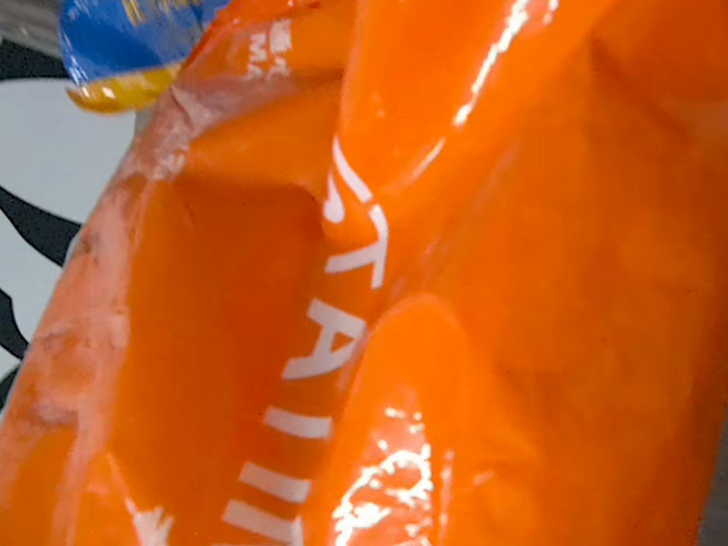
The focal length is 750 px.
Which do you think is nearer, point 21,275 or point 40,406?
point 40,406

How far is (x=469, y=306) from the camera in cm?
7.6

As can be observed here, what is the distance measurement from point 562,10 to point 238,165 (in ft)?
0.24

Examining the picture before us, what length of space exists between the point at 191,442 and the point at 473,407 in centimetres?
6.7

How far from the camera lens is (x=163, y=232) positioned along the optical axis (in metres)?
0.14

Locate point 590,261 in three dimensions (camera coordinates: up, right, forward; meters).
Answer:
(0.001, 0.022, 0.073)

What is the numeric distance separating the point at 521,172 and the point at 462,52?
29 millimetres

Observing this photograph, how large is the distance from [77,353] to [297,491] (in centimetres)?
5.5

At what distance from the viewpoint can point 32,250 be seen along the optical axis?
75.0 cm

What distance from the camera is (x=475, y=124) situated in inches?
3.95

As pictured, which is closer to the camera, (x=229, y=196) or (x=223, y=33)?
(x=229, y=196)

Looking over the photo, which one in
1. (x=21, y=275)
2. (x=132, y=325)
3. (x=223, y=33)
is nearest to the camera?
(x=132, y=325)

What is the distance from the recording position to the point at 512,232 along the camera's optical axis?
7.6 centimetres

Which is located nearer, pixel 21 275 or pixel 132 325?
pixel 132 325

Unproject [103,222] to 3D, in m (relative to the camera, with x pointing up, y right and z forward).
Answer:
(0.007, -0.047, 0.159)

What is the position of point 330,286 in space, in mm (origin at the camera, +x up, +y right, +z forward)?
(-3, -4, 127)

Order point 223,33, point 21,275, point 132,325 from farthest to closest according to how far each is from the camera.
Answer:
point 21,275 → point 223,33 → point 132,325

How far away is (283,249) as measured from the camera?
138mm

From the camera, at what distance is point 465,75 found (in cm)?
10.1

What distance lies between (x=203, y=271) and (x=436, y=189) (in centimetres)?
4.9

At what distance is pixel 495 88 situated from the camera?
3.82 inches

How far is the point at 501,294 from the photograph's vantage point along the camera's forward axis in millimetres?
74
